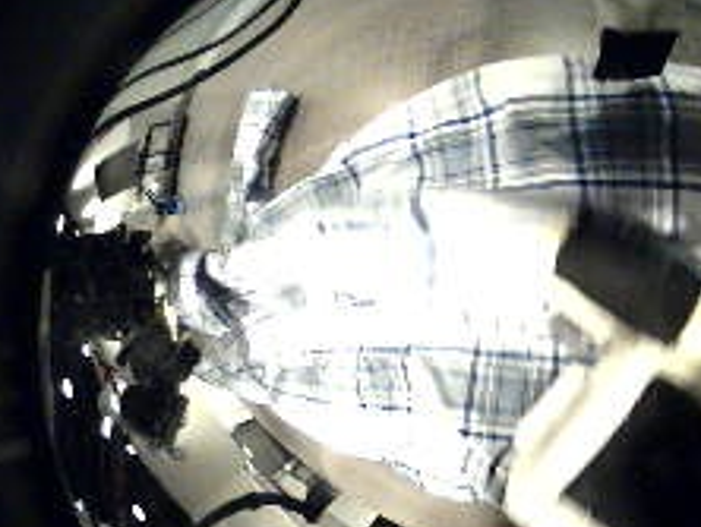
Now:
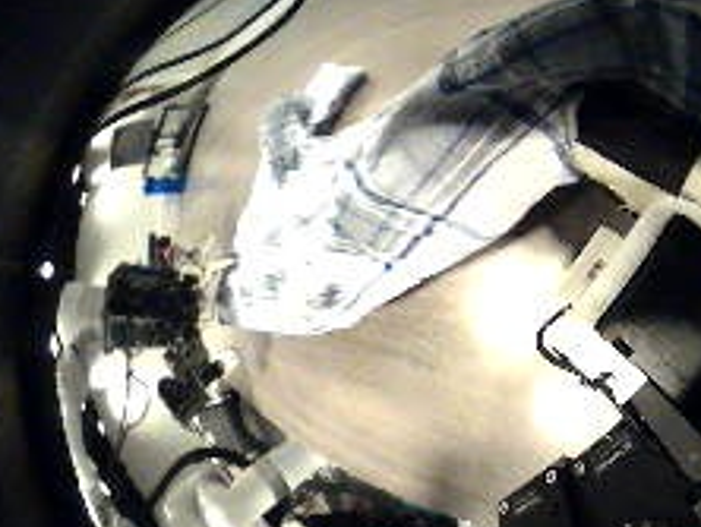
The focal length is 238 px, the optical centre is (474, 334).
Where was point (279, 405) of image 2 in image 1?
[340, 477]
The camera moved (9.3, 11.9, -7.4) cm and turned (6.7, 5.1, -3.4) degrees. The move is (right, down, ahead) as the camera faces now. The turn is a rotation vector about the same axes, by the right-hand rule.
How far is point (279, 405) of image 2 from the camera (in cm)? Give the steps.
Match in image 1: (340, 477)
Lens distortion: too large to triangulate
Depth by eye ≈ 33.3 cm
